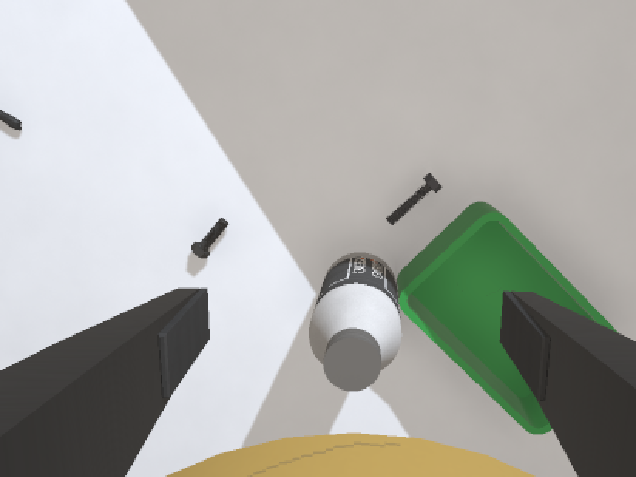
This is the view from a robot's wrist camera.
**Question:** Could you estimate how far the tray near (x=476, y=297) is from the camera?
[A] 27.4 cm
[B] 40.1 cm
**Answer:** [B]

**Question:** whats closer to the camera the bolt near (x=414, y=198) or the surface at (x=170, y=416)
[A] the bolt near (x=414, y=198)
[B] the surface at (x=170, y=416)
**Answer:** [A]

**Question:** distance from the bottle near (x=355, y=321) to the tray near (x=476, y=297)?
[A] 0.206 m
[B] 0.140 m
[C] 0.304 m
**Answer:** [B]

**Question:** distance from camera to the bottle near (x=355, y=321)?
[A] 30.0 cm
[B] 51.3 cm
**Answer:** [A]

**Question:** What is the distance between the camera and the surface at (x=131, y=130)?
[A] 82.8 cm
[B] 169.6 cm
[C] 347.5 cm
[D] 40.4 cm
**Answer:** [D]

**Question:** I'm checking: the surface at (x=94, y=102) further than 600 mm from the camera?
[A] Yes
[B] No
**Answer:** [B]

